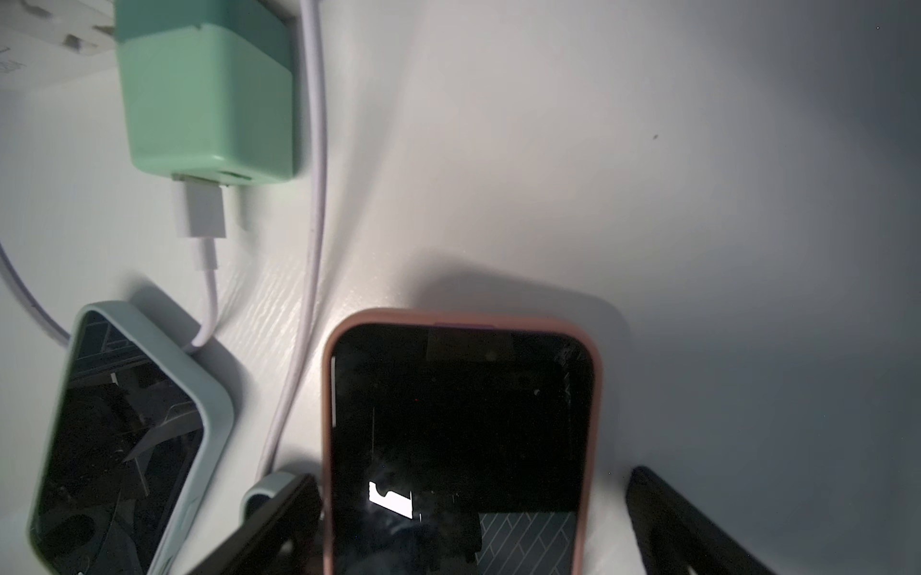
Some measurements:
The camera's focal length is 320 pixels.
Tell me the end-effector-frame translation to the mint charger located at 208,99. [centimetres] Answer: left: 6.5 / up: 9.3 / forward: 3.1
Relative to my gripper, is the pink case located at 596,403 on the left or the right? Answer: right
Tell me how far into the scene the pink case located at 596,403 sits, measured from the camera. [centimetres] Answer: 8.7
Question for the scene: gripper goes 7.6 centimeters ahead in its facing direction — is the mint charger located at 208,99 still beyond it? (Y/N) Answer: N
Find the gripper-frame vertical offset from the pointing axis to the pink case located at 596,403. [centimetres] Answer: up: 2.5
